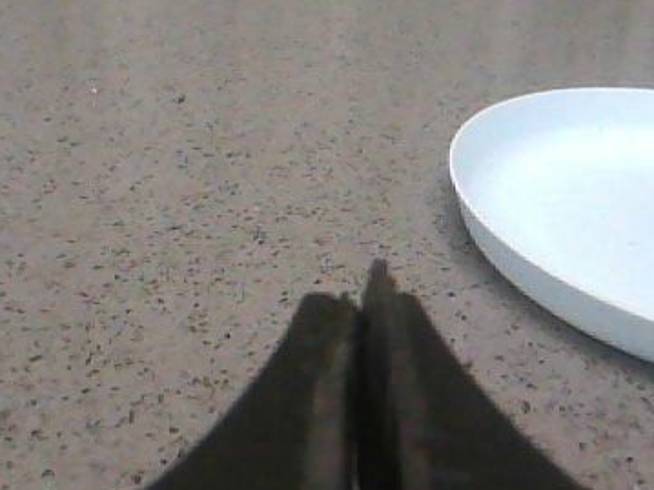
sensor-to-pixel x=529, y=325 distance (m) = 0.26
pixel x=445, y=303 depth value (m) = 0.27
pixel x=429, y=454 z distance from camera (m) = 0.08
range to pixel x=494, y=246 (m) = 0.27
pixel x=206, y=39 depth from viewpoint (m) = 0.47
